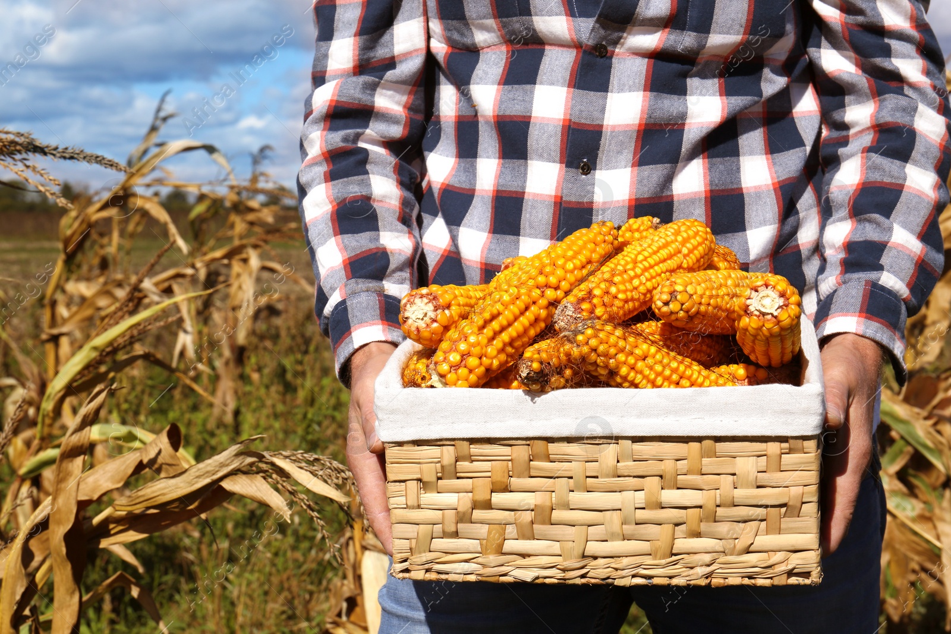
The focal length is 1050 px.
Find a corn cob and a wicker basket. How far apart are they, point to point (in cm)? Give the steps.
Corn cob: pixel (518, 308), depth ≈ 83.4 cm
Wicker basket: pixel (607, 513), depth ≈ 82.1 cm
Offset across the image ≈ 17.4 cm
Depth offset = 83.4 - 82.1 = 1.3 cm
Total distance = sqrt(offset across the image^2 + depth offset^2) = sqrt(17.4^2 + 1.3^2) = 17.4 cm
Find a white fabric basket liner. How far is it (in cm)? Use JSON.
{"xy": [598, 408], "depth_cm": 79.5}
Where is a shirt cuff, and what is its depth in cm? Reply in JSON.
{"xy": [866, 318], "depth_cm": 93.1}
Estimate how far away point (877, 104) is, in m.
0.994
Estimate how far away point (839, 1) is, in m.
0.991
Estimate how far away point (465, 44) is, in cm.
103.6
